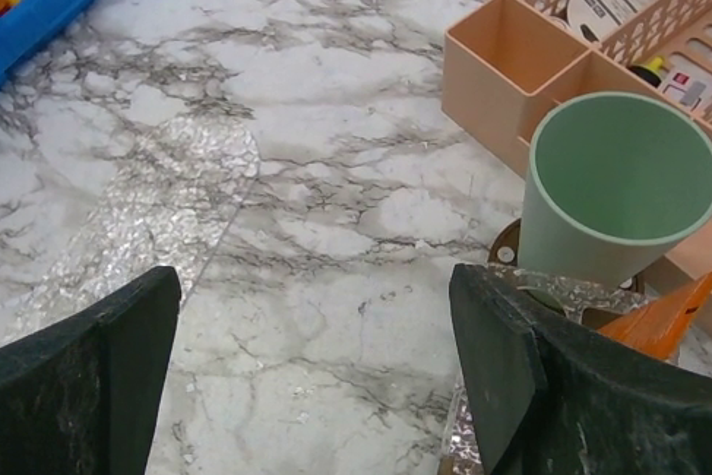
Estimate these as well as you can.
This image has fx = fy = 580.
Along the tool axis, the mint green cup sits beyond the tool tip by 5 inches.
From the hand's current position, the mint green cup is to the right.
